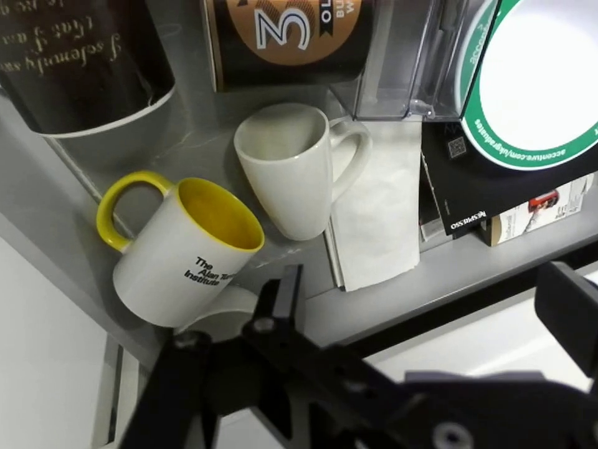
Input: distance from camera to point (534, 322)? I need it in centimetres. No need to be exact.
Output: 29 cm
Input: distance the cream tapered mug near (291, 187) and point (129, 95)
I need it in centimetres. No need to be exact.
Output: 12 cm
Input: Which is the far one, the cream tapered mug near (291, 187) or point (129, 95)?
Output: The cream tapered mug near (291, 187)
Input: In this picture, how far from the camera is point (200, 231)? I need it in centimetres. No need to be exact.
Output: 31 cm
